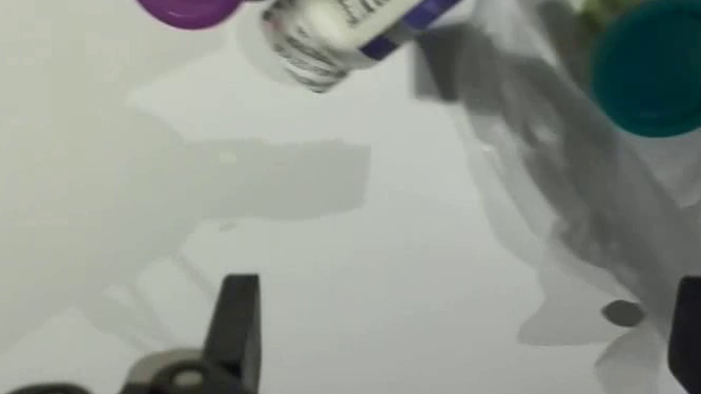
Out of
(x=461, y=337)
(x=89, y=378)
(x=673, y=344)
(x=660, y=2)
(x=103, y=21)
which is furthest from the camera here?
(x=89, y=378)

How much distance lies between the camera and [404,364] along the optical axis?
427 mm

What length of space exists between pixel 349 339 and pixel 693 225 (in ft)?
0.598

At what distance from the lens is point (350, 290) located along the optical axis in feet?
1.322

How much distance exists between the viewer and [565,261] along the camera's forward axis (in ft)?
1.254

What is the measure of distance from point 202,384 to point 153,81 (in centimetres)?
25.7

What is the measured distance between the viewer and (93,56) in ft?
1.130

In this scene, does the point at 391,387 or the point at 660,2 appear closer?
the point at 660,2

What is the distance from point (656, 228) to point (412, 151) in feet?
0.356

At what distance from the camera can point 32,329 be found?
1.441 ft

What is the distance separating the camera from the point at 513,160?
351 mm

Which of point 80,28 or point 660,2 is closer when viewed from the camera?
point 660,2

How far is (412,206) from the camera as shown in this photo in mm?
372

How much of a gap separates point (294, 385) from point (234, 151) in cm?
15.3

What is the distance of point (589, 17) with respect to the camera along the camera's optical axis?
0.950ft

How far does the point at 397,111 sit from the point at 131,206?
144 mm

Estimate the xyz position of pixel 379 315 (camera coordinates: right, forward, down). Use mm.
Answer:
(15, 410, 63)

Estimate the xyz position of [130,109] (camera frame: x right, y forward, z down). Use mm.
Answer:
(-103, 357, -41)

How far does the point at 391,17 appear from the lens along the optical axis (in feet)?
0.903

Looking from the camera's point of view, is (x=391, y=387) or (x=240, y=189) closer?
(x=240, y=189)

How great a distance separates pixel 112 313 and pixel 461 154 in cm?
21.5

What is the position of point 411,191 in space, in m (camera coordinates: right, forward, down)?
(0.029, 0.368, -0.003)

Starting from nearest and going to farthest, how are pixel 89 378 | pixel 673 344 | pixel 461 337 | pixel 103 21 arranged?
1. pixel 673 344
2. pixel 103 21
3. pixel 461 337
4. pixel 89 378
